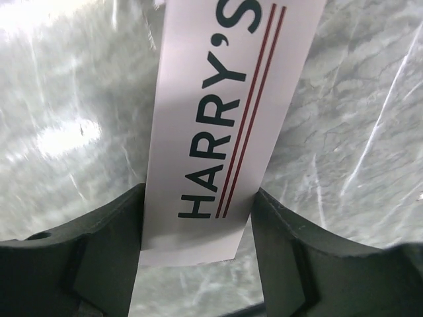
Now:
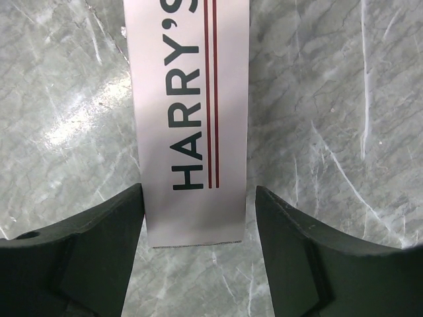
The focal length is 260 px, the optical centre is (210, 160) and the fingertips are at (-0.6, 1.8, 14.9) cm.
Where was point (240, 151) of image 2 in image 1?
[255, 186]
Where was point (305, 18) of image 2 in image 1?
[352, 56]
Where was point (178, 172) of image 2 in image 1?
[187, 200]
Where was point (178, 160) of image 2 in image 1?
[190, 190]
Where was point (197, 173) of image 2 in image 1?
[208, 203]
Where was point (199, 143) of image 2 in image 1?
[217, 176]
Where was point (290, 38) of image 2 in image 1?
[330, 71]
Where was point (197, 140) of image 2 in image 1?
[217, 173]
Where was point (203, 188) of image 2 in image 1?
[209, 218]
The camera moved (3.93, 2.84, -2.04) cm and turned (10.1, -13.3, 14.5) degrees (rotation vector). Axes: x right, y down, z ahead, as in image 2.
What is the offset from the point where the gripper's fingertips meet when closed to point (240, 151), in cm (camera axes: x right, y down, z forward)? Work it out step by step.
In image 1: (255, 186)
Lens distortion: small
Corrected for the turn = (255, 186) rotated by (-10.1, 13.3, -14.5) degrees = (335, 215)
Disparity in x = 335 - 240 = 95 px
Pixels from centre = 335 - 210 = 125 px
Depth = (focal length * move right - pixels from centre * move ahead) / disparity = (260 * 3.93 - 125 * (-2.04)) / 95 = (1021.8 - (-255)) / 95 = 1276.8 / 95 = 13.4 cm
Right of the camera = (x - centre x) * depth / focal length = (240 - 210) * 13.4 / 260 = 1.5 cm
Down from the camera = (y - centre y) * depth / focal length = (151 - 160) * 13.4 / 260 = -0.5 cm
From the fingertips = (right, down, depth) - fingertips = (1.5, -0.5, 13.4) - (-0.6, 1.8, 14.9) = (2.1, -2.3, -1.5) cm
Between the fingers? no
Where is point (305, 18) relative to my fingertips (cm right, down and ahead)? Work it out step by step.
In image 1: (352, 56)
Lens distortion: small
Corrected for the turn = (352, 56) rotated by (-10.1, 13.3, -14.5) degrees = (399, 52)
Disparity in x = 399 - 305 = 94 px
Pixels from centre = 399 - 210 = 189 px
Depth = (focal length * move right - pixels from centre * move ahead) / disparity = (260 * 3.93 - 189 * (-2.04)) / 94 = (1021.8 - (-385.56)) / 94 = 1407.36 / 94 = 15.0 cm
Right of the camera: about 5.6 cm
Down from the camera: about -8.3 cm
From the fingertips = (right, down, depth) - fingertips = (5.6, -8.3, 15.0) - (-0.6, 1.8, 14.9) = (6.2, -10.1, 0.1) cm
Between the fingers? no
